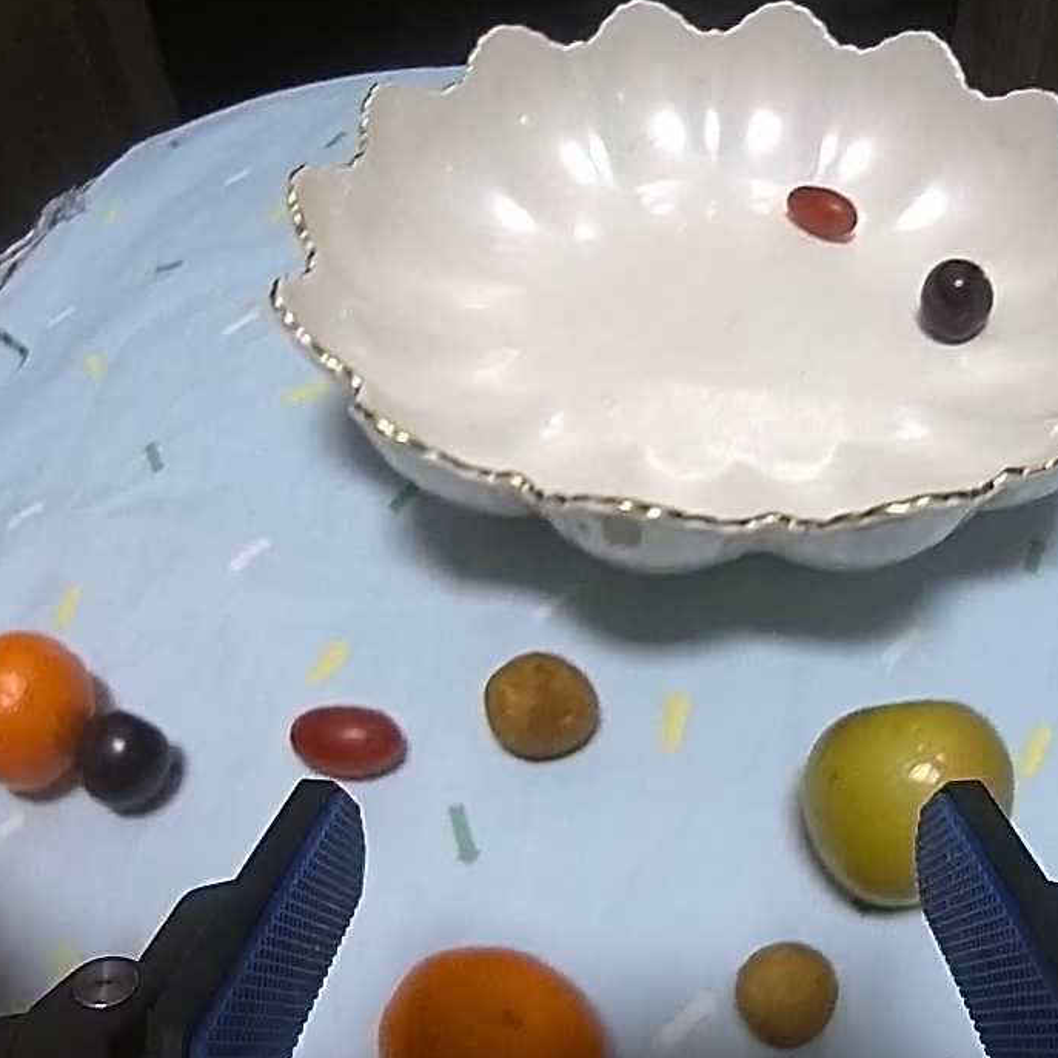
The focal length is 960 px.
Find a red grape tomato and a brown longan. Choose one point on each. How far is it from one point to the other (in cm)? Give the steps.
Red grape tomato: pixel (821, 211), depth ~ 34.7 cm
Brown longan: pixel (541, 704), depth ~ 22.3 cm
Offset in the image plane ~ 18.7 cm
Depth offset = 34.7 - 22.3 = 12.4 cm
Straight-line distance = sqrt(offset in the image plane**2 + depth offset**2) = sqrt(18.7**2 + 12.4**2) = 22.4 cm
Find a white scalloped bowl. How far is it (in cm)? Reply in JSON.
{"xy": [609, 350], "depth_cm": 31.8}
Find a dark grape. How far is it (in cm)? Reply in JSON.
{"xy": [954, 299], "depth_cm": 30.5}
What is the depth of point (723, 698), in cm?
24.4
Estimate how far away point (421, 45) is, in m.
0.599
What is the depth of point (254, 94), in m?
0.644
